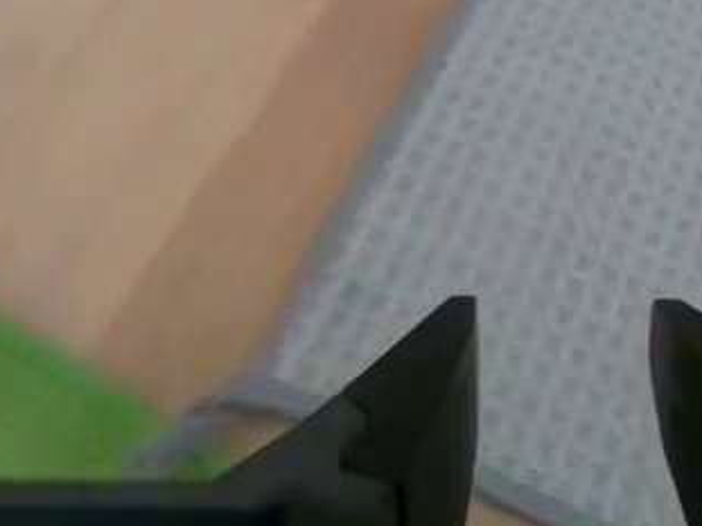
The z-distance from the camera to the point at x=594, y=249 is 172mm.
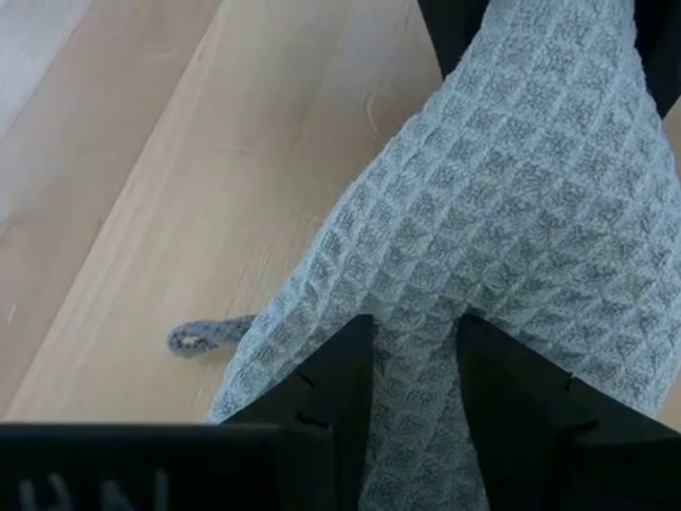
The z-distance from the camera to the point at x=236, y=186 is 142mm.
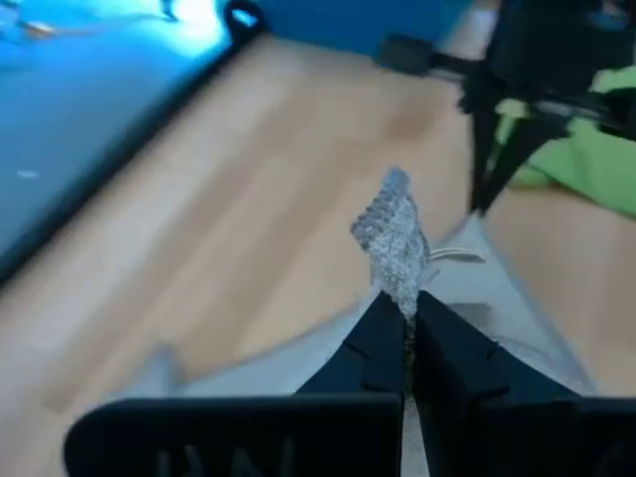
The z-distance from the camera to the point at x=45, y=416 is 338mm.
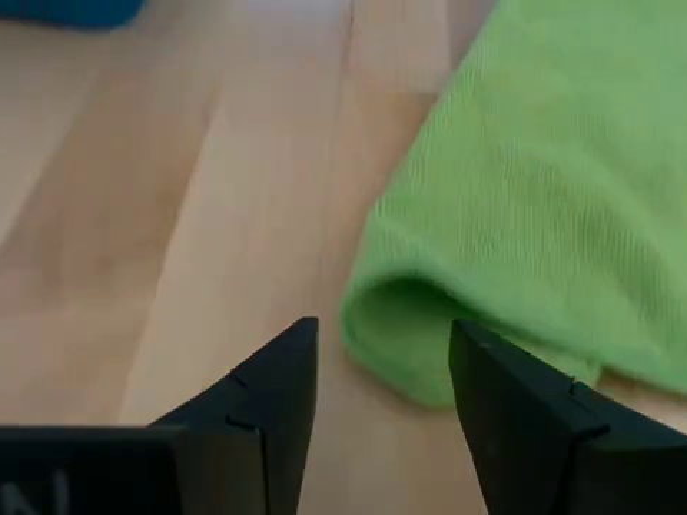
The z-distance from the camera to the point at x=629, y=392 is 131mm.
